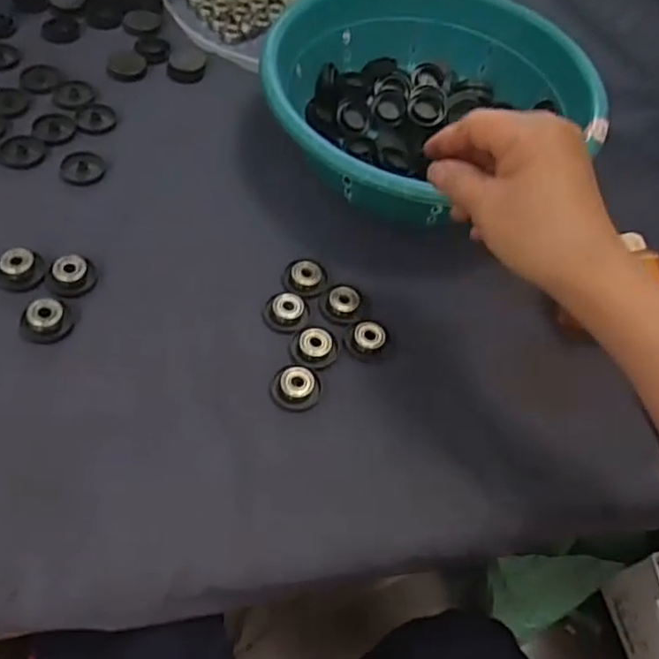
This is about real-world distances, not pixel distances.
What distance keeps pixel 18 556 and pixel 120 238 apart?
232mm

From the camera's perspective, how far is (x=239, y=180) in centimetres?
52.8

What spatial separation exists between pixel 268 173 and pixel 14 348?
23.7cm

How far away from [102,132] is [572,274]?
0.41 m

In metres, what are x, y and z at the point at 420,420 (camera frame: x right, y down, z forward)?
(0.060, 0.060, 0.428)

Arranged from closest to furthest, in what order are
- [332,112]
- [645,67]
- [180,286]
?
[180,286]
[332,112]
[645,67]

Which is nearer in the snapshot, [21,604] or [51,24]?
[21,604]

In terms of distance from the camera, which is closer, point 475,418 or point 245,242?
point 475,418

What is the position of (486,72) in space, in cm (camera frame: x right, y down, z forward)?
(14.4, -23.5, 60.0)

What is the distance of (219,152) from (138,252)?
0.405ft

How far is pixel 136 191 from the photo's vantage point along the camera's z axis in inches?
20.00

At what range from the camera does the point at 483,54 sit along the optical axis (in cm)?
60.0

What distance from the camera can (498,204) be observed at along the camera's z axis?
0.32 meters

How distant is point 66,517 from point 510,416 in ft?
0.88

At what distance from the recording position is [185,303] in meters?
0.45

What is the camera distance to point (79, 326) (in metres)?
0.43

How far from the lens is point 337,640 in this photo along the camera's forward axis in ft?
2.61

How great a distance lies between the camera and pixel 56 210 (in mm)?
490

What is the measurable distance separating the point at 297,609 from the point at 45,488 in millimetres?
523

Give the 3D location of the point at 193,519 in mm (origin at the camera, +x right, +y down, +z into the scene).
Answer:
(-76, 107, 369)

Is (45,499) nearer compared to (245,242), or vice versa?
(45,499)

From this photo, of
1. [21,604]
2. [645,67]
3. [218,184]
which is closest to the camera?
[21,604]

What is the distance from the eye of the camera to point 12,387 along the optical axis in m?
0.40
